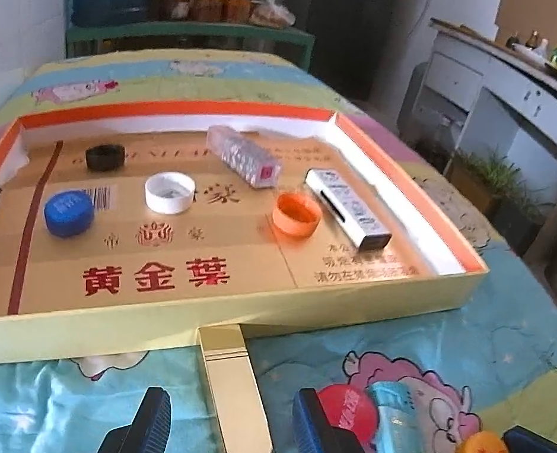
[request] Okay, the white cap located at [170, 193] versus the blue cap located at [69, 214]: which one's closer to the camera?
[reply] the blue cap
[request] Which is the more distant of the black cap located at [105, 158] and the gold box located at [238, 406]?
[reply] the black cap
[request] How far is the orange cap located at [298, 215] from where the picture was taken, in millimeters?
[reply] about 239mm
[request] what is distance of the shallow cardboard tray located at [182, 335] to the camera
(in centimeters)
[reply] about 14.3cm
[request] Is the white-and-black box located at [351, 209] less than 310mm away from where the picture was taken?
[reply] yep
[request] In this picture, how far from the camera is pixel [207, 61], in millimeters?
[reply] about 599mm
